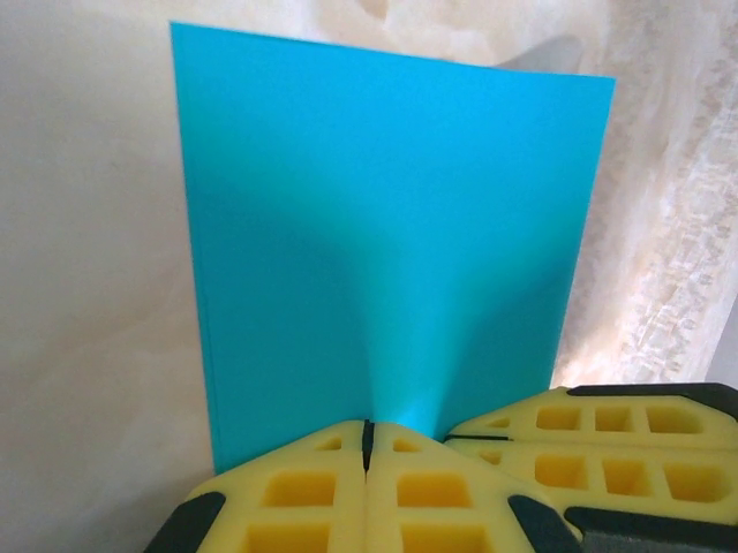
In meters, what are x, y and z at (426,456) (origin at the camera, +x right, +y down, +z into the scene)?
(0.011, 0.029, 0.075)

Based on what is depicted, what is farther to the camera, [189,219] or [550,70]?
[550,70]

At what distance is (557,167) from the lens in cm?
9.0

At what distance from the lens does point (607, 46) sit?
95 mm

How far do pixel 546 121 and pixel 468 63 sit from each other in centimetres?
2.3

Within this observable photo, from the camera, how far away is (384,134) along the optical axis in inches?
2.47

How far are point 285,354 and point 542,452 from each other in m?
0.065

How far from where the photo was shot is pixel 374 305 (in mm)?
74

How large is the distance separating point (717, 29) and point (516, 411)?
0.128m

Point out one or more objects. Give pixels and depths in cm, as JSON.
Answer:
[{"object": "sheet", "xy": [392, 230], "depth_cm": 7.0}]

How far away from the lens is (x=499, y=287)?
3.69 inches

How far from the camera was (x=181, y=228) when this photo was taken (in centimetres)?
4.7

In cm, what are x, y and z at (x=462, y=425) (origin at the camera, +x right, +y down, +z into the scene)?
(2.4, 3.4, 10.7)

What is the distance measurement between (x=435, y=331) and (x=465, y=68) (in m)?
0.045

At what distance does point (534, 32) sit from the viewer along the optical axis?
3.04 inches

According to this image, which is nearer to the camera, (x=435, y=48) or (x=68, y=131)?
(x=68, y=131)

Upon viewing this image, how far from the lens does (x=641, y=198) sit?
13.8 centimetres

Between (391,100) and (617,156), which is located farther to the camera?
(617,156)
